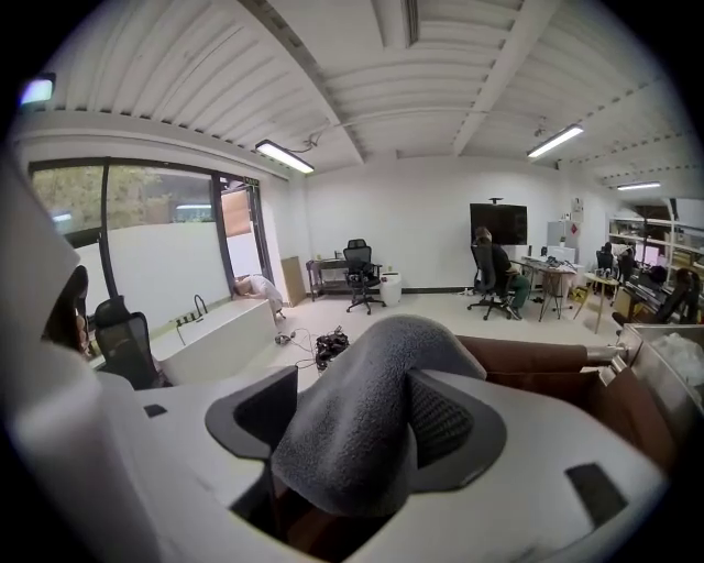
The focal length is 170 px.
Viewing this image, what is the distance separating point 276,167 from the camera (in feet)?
8.774

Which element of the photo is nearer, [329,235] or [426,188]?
[426,188]

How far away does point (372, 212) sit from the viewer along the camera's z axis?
3110mm

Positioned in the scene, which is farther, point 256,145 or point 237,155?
point 237,155

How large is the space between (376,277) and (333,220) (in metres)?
1.564

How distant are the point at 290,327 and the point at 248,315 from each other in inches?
32.44

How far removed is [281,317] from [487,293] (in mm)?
3424

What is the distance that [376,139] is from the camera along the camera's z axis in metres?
2.276

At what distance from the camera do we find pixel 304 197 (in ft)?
10.626

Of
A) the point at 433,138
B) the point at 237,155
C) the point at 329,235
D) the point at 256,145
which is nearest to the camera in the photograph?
the point at 256,145

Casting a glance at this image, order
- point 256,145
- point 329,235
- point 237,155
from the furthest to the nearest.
point 329,235 → point 237,155 → point 256,145

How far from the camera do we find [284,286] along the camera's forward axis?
3.192 m

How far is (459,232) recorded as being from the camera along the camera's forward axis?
2805 mm

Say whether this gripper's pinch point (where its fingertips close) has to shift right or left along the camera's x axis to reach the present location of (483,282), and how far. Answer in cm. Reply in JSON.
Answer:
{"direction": "right", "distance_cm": 185.7}

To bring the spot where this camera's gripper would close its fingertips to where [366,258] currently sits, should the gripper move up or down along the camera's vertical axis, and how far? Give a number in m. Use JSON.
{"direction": "up", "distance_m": 0.522}

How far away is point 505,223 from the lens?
2206mm

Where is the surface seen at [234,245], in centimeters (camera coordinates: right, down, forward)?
(-215.3, -68.4, 253.1)

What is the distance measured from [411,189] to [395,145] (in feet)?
2.924

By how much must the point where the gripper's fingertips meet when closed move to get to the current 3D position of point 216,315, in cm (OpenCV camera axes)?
(-177.0, 34.3, 161.8)

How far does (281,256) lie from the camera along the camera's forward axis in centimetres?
307.6

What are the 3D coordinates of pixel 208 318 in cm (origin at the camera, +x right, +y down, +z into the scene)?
(-181.9, 42.5, 162.6)

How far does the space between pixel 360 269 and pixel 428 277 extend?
1458 mm

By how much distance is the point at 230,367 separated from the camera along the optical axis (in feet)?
4.675

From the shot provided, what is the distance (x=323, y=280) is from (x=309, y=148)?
2.627 metres

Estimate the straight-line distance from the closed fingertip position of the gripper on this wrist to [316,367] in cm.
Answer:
175.2

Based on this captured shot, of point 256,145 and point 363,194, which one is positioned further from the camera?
point 363,194

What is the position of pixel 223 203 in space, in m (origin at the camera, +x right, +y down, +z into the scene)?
(-2.261, -1.378, 2.233)
